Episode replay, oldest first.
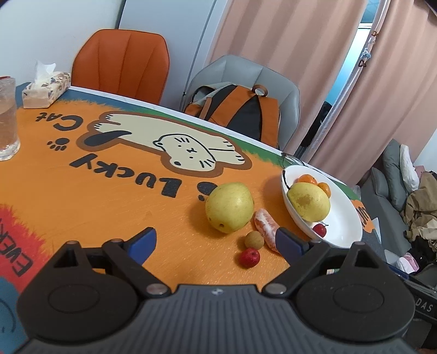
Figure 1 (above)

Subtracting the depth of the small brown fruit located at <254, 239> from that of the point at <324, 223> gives ten centimetres.
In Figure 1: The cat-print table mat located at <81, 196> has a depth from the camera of twenty-three centimetres.
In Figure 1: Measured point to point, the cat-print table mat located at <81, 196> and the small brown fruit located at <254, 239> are twenty-three centimetres apart.
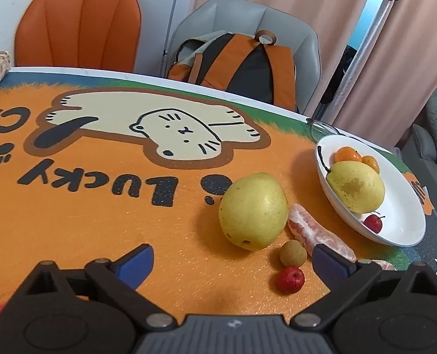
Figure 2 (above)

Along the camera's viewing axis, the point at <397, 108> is one hundred fifty-one centimetres out.
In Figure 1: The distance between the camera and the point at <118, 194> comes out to twenty-five centimetres.
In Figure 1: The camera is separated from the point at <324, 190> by thirty-eight centimetres.
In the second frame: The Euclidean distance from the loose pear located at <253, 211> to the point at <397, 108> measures one hundred ninety-four centimetres.
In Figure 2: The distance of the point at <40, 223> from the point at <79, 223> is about four centimetres.
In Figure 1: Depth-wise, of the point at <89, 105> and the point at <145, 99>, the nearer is the point at <89, 105>.
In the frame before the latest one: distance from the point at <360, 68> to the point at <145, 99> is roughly one hundred fifty-four centimetres
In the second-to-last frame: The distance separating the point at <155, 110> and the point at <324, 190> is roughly forty-three centimetres.
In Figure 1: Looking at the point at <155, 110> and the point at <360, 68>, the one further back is the point at <360, 68>.
